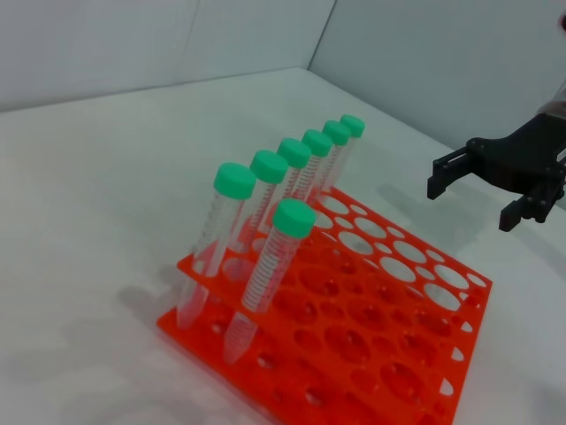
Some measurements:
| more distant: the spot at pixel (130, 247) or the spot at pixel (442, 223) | the spot at pixel (442, 223) |
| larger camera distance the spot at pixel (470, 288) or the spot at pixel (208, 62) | the spot at pixel (208, 62) |
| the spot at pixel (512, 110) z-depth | 0.88 m |
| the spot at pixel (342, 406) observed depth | 0.32 m |
